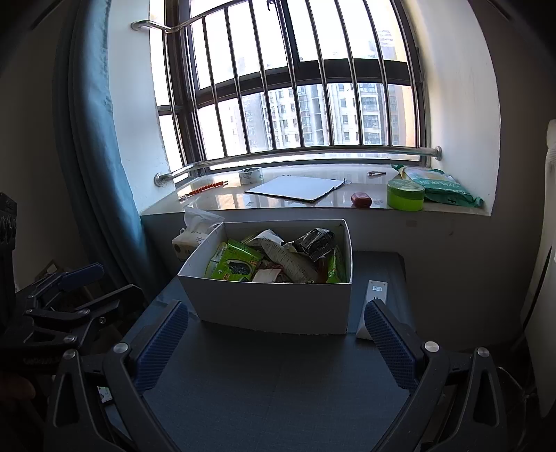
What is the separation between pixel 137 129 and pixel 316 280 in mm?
911

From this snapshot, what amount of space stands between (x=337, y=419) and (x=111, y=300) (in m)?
0.296

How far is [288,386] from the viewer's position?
0.870 ft

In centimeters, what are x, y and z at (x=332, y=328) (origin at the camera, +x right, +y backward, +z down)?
(9.7, -32.6, 14.6)

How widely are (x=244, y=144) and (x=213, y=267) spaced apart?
0.714 meters

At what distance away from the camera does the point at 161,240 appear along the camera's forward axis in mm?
743

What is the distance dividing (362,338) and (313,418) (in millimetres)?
159

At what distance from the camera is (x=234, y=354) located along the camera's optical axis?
1.076 feet

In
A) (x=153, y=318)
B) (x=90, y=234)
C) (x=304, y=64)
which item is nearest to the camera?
(x=153, y=318)

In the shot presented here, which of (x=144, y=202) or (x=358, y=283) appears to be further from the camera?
(x=144, y=202)

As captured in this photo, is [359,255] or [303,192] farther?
[303,192]

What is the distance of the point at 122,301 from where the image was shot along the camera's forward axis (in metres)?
0.112

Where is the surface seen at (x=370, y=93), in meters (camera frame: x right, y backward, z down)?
(0.394, -0.654, -0.601)

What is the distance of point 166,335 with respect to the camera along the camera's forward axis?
8.6 cm

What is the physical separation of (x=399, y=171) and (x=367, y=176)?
0.145m

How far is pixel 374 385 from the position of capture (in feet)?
0.775

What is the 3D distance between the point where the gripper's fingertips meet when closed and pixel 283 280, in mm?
294

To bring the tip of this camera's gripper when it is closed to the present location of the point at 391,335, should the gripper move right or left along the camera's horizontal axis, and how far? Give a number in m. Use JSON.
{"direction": "right", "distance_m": 0.052}

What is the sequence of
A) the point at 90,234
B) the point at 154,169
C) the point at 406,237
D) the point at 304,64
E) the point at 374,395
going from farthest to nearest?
the point at 154,169, the point at 304,64, the point at 90,234, the point at 406,237, the point at 374,395

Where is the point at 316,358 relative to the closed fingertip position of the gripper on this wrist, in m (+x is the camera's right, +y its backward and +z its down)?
(0.067, -0.172, 0.152)

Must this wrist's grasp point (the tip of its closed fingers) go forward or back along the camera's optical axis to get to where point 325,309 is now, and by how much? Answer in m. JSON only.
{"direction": "forward", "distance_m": 0.175}

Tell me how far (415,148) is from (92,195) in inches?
49.12

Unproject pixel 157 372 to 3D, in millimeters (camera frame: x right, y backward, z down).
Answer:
(-52, -72, 59)

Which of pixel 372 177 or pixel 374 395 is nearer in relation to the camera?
pixel 374 395

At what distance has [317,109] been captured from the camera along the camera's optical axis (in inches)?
29.91

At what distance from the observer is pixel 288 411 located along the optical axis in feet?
0.752

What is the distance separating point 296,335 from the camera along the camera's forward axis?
348 millimetres
